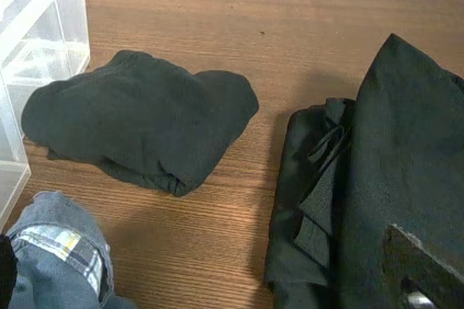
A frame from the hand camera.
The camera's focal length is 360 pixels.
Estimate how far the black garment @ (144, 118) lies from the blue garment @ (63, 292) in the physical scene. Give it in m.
0.149 m
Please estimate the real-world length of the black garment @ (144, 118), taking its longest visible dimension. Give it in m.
0.160 m
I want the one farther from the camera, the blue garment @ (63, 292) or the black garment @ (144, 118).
the black garment
